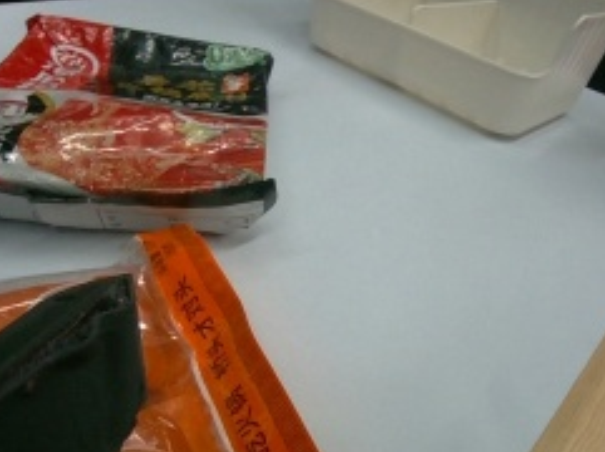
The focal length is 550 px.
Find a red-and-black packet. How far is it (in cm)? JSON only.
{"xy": [104, 119], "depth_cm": 25.2}
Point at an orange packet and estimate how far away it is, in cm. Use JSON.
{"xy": [232, 392], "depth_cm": 17.0}
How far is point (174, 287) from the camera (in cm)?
19.8
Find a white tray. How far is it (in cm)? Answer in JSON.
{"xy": [480, 96], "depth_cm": 39.2}
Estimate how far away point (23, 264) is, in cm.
22.0
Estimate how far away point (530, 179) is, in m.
0.365
